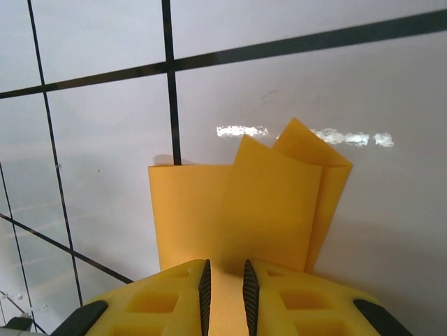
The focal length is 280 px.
What depth does the camera see the spot at pixel column 424, row 200 at?
6.1 centimeters
Judge whether the flat paper at column 237, row 202 lies more than 4 centimeters away from the camera. Yes or no?
yes
the depth at the spot at pixel column 367, row 54?
6.2 centimeters
what is distance of the spot at pixel column 24, row 102 to the camera
17.1 centimeters
Which is nearest the camera out of the spot at pixel column 432, row 254 and the spot at pixel column 226, row 151?
the spot at pixel column 432, row 254
distance from camera to the spot at pixel column 228, row 76?
8.4 centimeters
